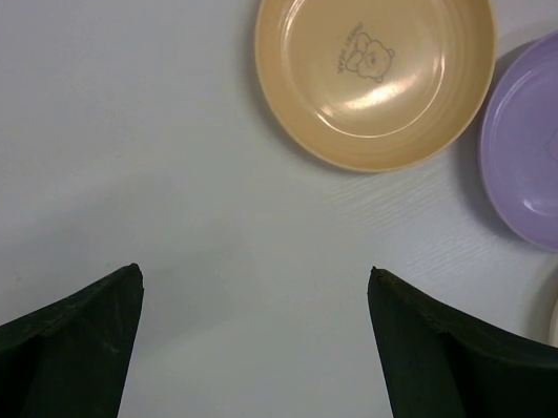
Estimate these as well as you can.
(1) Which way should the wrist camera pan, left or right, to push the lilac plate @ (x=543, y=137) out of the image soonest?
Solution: Left
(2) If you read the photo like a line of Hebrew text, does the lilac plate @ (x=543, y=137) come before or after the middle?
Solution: Before
